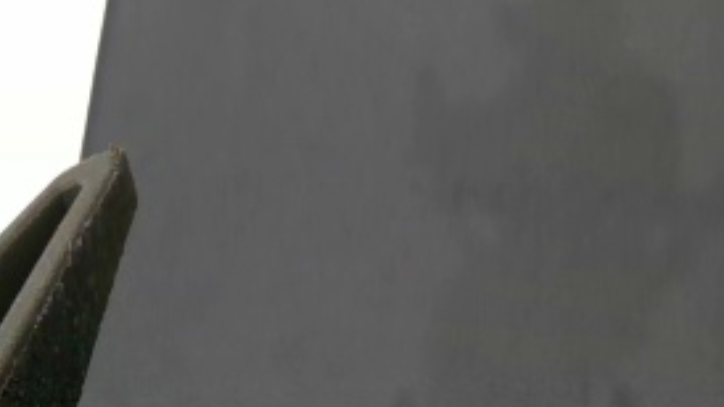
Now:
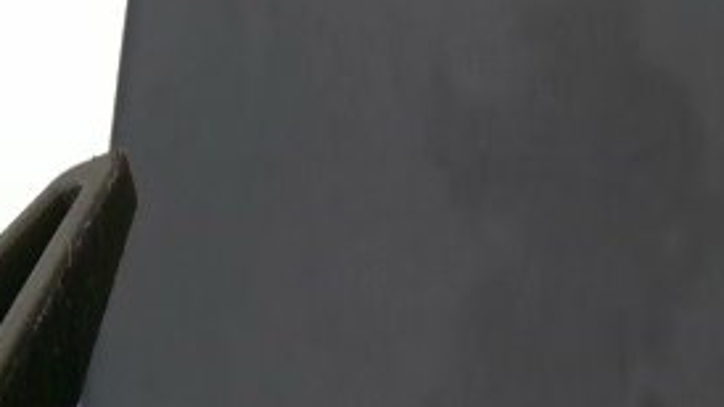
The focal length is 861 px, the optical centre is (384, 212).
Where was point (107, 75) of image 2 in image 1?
[82, 78]
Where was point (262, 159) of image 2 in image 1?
[236, 174]
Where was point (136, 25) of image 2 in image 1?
[114, 29]
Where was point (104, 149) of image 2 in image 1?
[84, 150]
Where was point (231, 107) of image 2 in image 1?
[207, 119]
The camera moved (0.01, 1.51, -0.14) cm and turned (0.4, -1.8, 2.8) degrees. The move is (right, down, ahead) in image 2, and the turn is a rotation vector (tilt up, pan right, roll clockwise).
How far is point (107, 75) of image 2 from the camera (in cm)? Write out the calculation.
Same point in image 1: (82, 78)
Lens distortion: small
Corrected for the turn = (82, 78) rotated by (-0.4, 1.8, -2.8) degrees = (106, 100)
Disparity in y = 100 - 75 = 25 px
Pixels from centre = 100 - 212 = -112 px
Depth = (focal length · move down - pixels from centre · move ahead) / disparity = (861 · 1.51 - (-112) · (-0.14)) / 25 = (1300.11 - 15.68) / 25 = 1284.43 / 25 = 51.4 cm
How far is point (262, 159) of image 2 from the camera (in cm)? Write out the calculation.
Same point in image 1: (236, 174)
Lens distortion: small
Corrected for the turn = (236, 174) rotated by (-0.4, 1.8, -2.8) degrees = (262, 187)
Disparity in y = 187 - 159 = 28 px
Pixels from centre = 187 - 212 = -25 px
Depth = (focal length · move down - pixels from centre · move ahead) / disparity = (861 · 1.51 - (-25) · (-0.14)) / 28 = (1300.11 - 3.5) / 28 = 1296.61 / 28 = 46.3 cm
